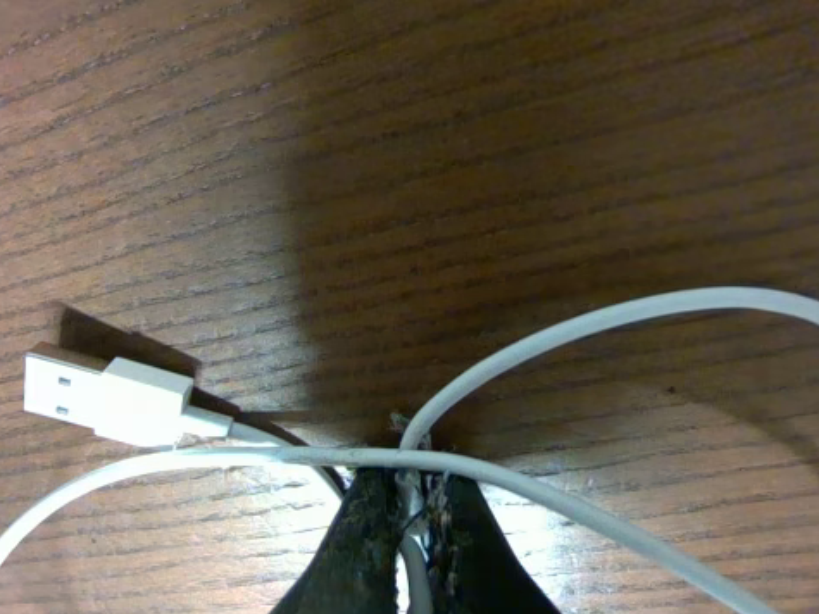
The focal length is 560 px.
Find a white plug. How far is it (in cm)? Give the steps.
Pixel: (123, 397)
Opposite edges: (24, 373), (228, 429)
Span in the image = √((228 − 24)² + (429 − 373)²) = 212 px
Actual span ≈ 3.6 cm
Depth = focal length × actual span / span in the image = 560 × 3.6 / 212 = 9.5 cm
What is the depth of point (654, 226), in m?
0.079
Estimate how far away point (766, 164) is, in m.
0.075
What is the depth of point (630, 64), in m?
0.073
